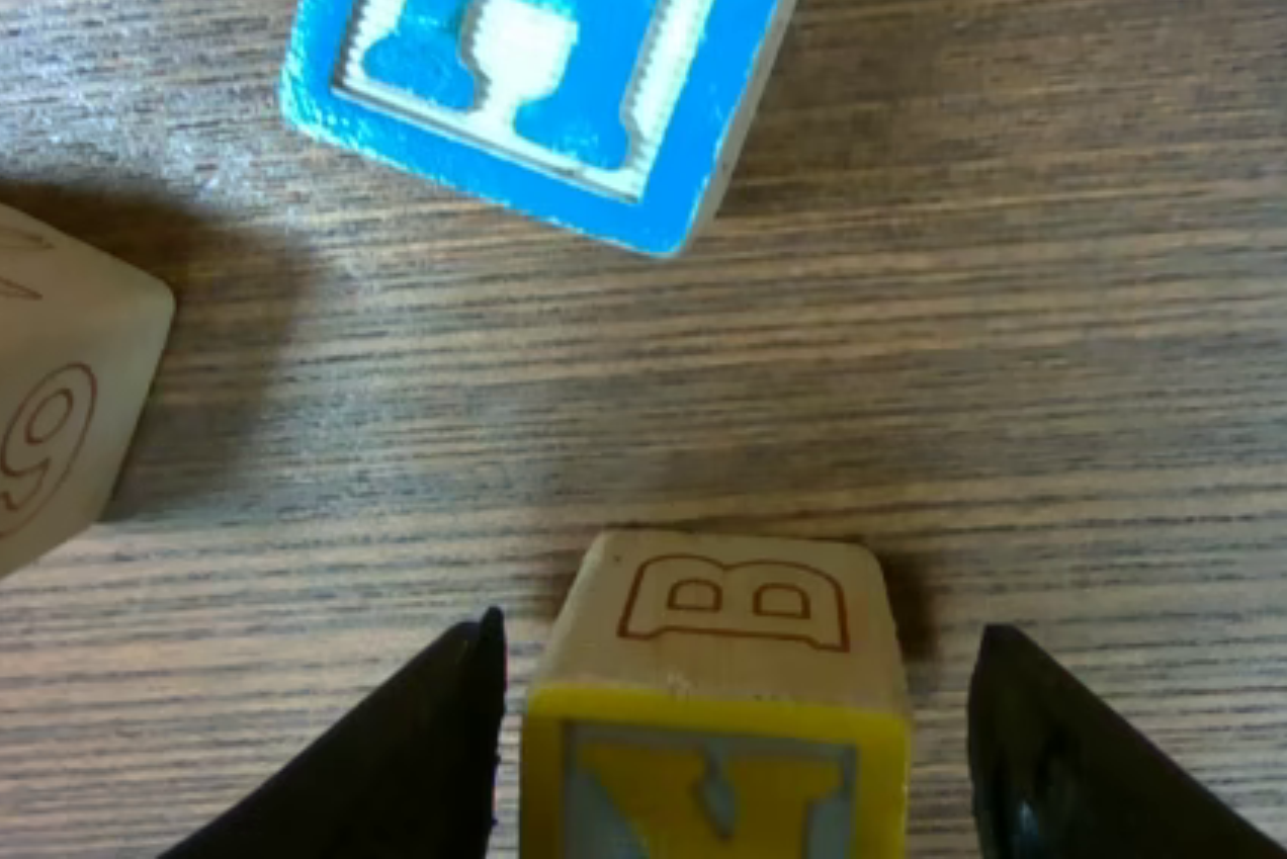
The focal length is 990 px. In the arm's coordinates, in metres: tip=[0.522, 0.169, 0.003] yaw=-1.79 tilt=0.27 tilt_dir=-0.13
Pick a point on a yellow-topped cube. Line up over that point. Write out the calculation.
Yellow-topped cube: at (720, 690)
Spot straight below the gripper: (735, 671)
Offset right in the picture ~ -0.001 m
Offset up in the picture ~ 0.007 m
Picture right, in the arm's axes = (cos(yaw), sin(yaw)) = (cos(-1.79), sin(-1.79)) = (-0.217, -0.976)
Picture up, in the arm's axes = (-sin(yaw), cos(yaw)) = (0.976, -0.217)
Move = offset right * picture right + offset up * picture up = -0.001 * (-0.217, -0.976) + 0.007 * (0.976, -0.217) = (0.007, -0.001) m
New position = tip + move = (0.522, 0.169) + (0.007, -0.001) = (0.529, 0.168) m
Length of the move = sqrt(0.007**2 + (-0.001)**2) = 0.007 m
Already lined up (within 0.02 m)? 0.007 < 0.02, so yes
